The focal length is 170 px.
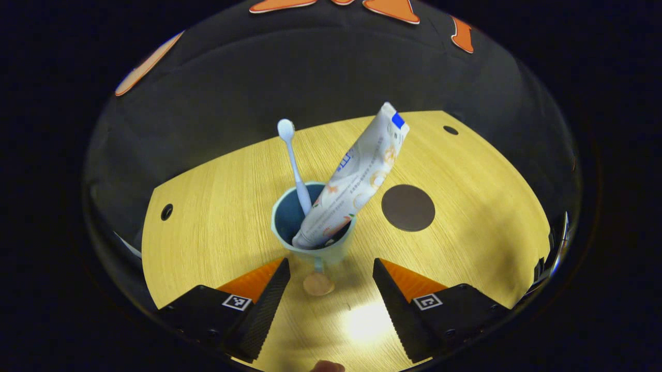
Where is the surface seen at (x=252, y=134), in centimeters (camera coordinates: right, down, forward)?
(-21.5, -17.1, 39.7)

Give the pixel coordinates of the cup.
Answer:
(334, 253)

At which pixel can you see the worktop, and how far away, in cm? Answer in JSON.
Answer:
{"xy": [207, 227], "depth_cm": 27.2}

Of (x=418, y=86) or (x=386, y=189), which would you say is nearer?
(x=386, y=189)

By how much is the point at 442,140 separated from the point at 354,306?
511 millimetres

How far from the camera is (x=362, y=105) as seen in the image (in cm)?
42.7

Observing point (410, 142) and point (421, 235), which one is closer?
point (421, 235)

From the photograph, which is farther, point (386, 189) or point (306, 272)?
point (386, 189)

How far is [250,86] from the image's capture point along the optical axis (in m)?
0.273

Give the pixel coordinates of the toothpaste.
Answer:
[357, 175]

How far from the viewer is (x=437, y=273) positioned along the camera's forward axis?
18.4 cm

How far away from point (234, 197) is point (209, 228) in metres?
0.098

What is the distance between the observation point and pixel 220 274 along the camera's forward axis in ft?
0.689

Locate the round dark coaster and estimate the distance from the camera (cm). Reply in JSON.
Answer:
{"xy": [408, 207], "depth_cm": 26.2}

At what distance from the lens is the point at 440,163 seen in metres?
0.333

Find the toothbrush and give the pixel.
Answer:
(295, 165)

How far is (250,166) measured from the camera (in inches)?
14.76

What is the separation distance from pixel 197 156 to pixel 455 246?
668mm

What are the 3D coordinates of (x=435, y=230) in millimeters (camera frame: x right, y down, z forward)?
(179, 79, 232)

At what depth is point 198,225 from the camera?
0.275 meters

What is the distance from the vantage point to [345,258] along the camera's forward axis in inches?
8.60

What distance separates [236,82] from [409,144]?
451 mm
